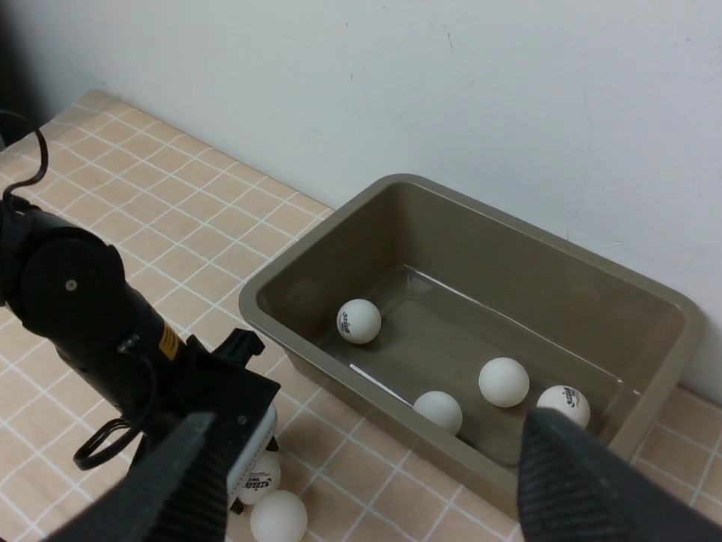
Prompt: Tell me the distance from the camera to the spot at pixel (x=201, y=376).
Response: The camera is 42.7 cm from the spot at pixel (x=201, y=376).

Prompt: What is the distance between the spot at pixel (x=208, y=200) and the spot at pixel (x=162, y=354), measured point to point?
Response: About 39.1 cm apart.

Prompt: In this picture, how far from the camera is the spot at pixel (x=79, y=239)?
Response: I'd say 35.3 cm.

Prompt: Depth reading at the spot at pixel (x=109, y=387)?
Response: Roughly 38.6 cm from the viewpoint.

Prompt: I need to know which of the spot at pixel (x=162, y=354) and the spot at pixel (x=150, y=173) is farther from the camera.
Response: The spot at pixel (x=150, y=173) is the more distant one.

